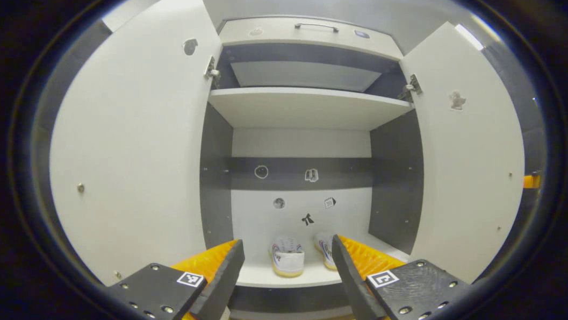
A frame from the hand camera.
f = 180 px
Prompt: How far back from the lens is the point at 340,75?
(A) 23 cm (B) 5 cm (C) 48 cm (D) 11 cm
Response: C

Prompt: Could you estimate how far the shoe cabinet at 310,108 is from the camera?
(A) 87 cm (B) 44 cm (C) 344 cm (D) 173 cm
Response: B

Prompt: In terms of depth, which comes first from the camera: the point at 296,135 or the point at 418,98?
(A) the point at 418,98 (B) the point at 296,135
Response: A

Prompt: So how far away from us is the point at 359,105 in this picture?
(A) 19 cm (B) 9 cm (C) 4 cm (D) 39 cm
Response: D

